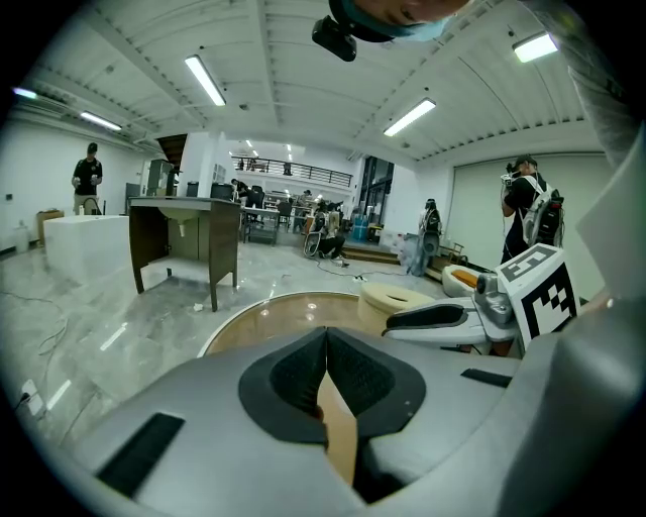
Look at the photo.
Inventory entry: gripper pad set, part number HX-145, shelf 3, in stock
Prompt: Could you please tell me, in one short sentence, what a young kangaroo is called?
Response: A young kangaroo is called a joey.

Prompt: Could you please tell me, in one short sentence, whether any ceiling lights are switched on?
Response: Yes, several ceiling lights are on.

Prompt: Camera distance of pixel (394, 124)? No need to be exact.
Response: around 2.2m

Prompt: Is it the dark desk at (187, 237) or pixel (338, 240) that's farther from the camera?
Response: pixel (338, 240)

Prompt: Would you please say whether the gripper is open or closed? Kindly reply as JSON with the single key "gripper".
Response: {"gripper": "closed"}

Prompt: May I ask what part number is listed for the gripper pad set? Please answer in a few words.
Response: It is HX-145.

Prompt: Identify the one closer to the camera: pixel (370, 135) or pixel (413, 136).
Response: pixel (413, 136)

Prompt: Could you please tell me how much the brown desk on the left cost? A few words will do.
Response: Sorry, the photo can't show that.

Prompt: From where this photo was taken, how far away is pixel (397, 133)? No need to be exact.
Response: around 2.6m

